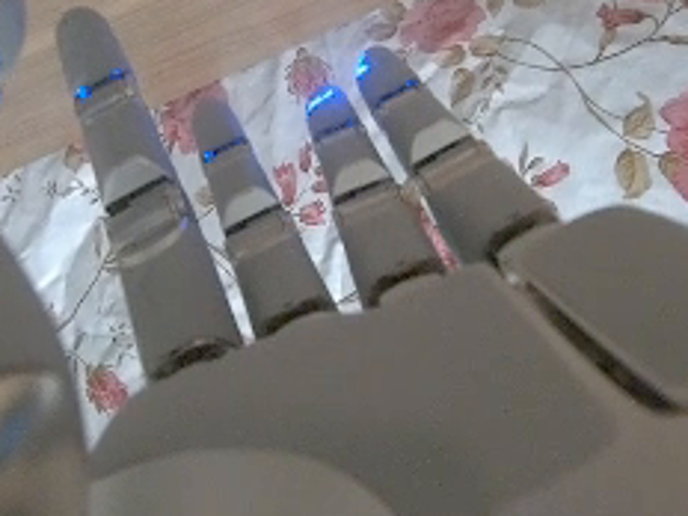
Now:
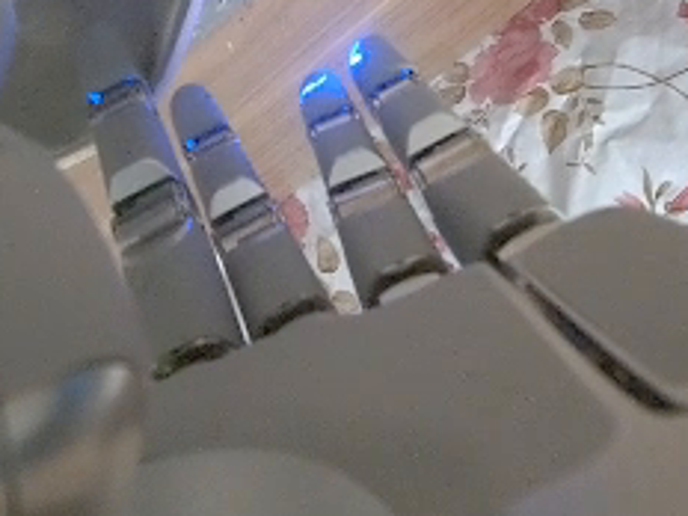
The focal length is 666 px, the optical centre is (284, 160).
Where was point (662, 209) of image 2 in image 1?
[530, 179]
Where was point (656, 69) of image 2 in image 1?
[563, 57]
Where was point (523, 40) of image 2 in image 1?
out of view
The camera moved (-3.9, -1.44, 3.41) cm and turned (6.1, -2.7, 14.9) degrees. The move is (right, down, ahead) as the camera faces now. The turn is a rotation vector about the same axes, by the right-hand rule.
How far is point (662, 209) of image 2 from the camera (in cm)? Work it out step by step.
Match in image 1: (530, 179)
Lens distortion: small
Corrected for the turn = (530, 179) rotated by (-6.1, 2.7, -14.9) degrees = (573, 181)
Parallax in x = 573 − 662 = -89 px
Pixels from centre = 573 − 284 = 289 px
Depth = (focal length × move right − pixels from centre × move ahead) ÷ parallax = (666 × (-3.9) − 289 × 3.41) ÷ (-89) = (-2597.4 − 985.49) ÷ (-89) = -3582.89 ÷ (-89) = 40.3 cm
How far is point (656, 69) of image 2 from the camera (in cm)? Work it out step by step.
Match in image 1: (563, 57)
Lens distortion: small, but non-square pixels can throw off triangulation
Depth ≈ 41.7 cm
